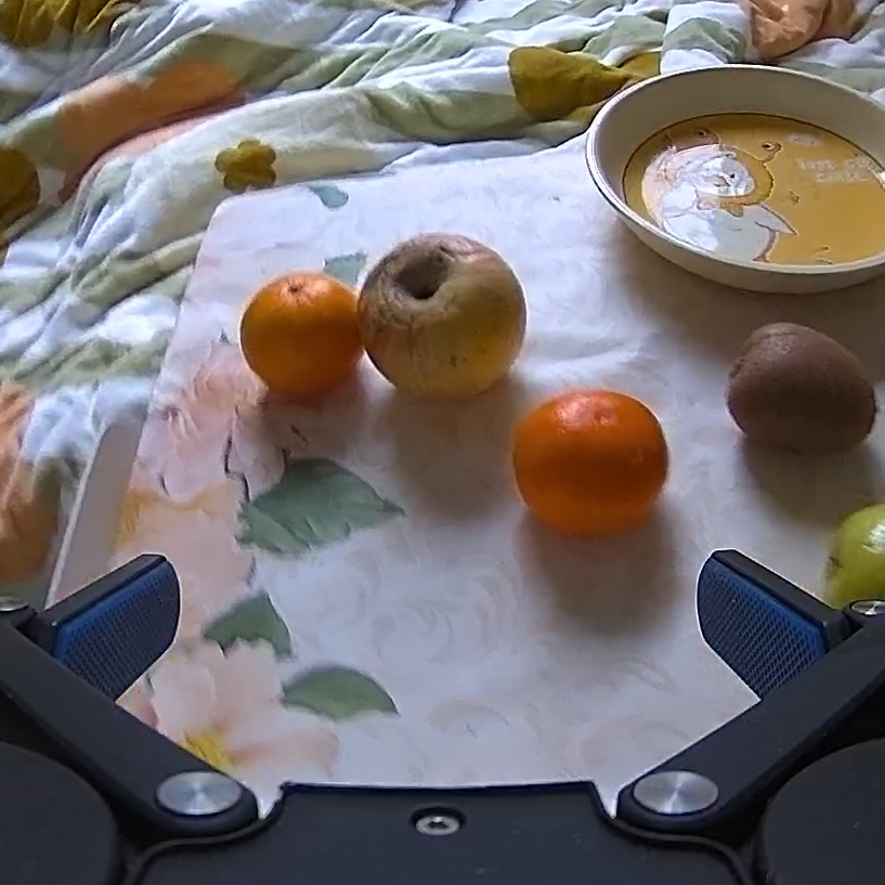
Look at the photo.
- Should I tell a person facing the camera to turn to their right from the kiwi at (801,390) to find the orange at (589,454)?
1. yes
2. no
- 1
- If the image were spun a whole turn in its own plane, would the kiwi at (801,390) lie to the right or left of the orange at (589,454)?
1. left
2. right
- 2
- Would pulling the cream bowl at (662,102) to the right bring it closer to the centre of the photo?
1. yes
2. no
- 2
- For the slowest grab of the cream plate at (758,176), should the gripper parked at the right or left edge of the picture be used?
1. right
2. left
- 2
